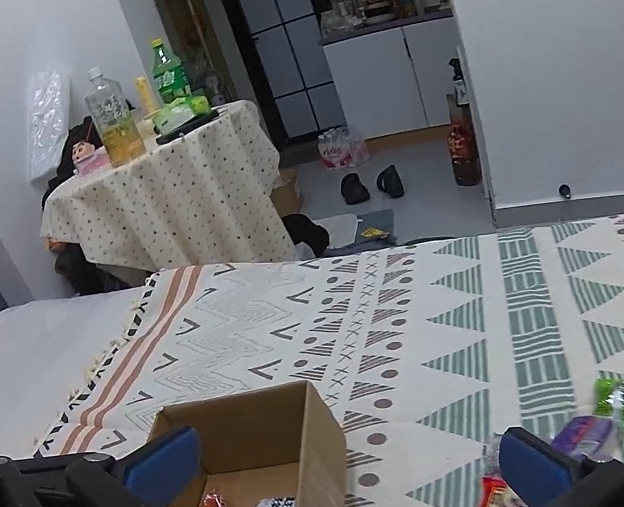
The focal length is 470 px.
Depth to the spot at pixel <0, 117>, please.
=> 147.7 cm
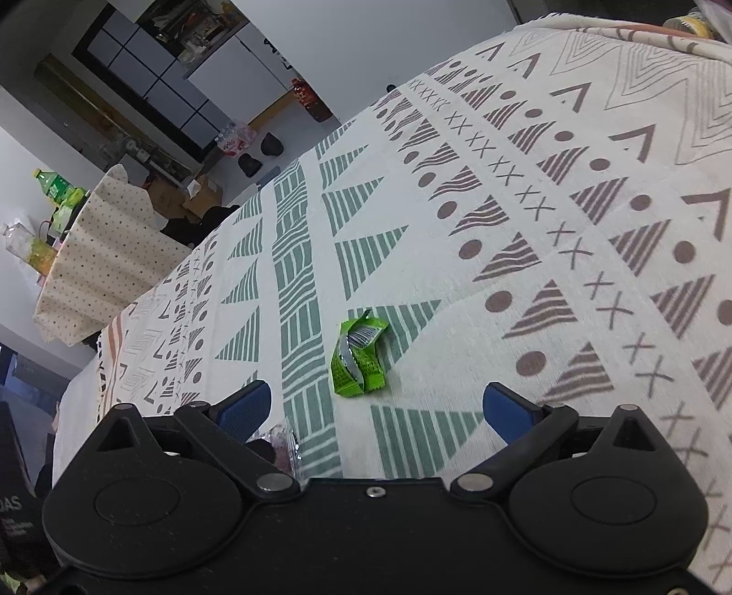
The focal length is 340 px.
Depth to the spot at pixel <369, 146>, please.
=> 37.2 cm
